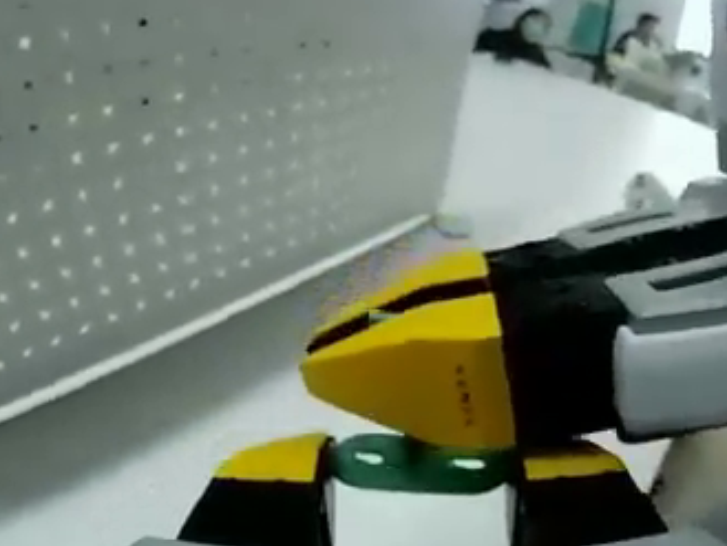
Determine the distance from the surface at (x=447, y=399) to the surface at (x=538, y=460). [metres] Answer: 0.026
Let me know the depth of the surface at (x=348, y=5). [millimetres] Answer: 335
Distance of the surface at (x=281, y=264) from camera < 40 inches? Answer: yes
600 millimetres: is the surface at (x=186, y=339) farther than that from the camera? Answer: no
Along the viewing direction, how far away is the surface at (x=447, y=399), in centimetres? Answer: 8.3
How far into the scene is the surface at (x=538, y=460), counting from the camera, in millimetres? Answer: 87
